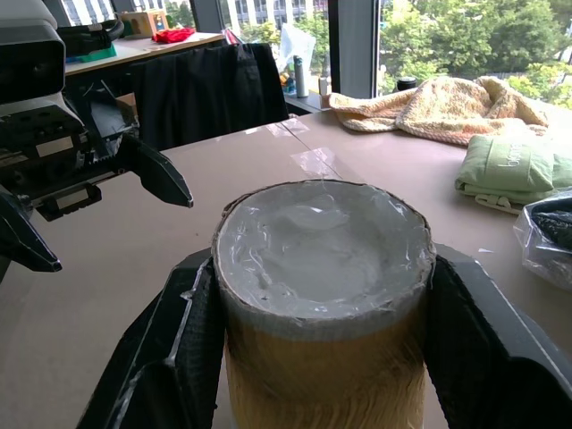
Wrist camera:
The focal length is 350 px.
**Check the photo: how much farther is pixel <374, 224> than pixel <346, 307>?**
Around 0.022 metres, I think.

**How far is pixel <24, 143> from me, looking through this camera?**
0.181 metres from the camera.

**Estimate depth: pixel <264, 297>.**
Estimated at 0.075 metres.

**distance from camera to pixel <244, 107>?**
Estimated at 0.893 metres.

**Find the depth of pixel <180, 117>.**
Maybe 0.902 metres.

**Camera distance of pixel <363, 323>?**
That's 0.069 metres.

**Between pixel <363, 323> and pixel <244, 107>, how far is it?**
Best guess: 0.881 metres.

